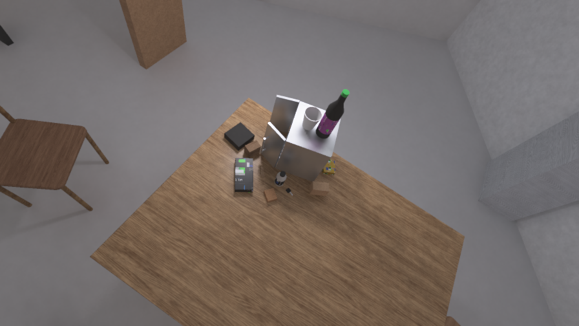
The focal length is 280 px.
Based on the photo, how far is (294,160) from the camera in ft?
4.82

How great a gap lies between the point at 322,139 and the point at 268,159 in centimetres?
35.3

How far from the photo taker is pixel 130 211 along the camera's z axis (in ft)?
6.74

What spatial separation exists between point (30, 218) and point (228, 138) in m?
1.54

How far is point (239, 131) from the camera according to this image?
1601 millimetres

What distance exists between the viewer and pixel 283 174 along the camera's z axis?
1457 millimetres

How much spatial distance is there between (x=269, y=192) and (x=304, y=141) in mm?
341

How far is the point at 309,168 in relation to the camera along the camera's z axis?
1.49m

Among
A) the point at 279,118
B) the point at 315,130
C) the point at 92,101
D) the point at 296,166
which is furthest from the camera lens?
the point at 92,101

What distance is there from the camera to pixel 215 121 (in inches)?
101.26

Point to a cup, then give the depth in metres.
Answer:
(313, 116), 1.395 metres

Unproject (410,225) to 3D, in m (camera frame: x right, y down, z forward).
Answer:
(0.696, 0.360, 1.612)

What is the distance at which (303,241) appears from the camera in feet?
4.70

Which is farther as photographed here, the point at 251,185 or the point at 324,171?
the point at 324,171

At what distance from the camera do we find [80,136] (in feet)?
5.79

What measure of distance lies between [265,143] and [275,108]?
205mm

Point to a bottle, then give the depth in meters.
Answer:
[280, 178], 1.471 meters

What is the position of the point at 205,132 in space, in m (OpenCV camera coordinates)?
(-0.755, -0.275, 2.498)

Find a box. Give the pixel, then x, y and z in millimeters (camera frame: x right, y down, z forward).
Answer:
(329, 167), at (234, 28, 1640)

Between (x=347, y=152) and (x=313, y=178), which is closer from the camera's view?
(x=313, y=178)
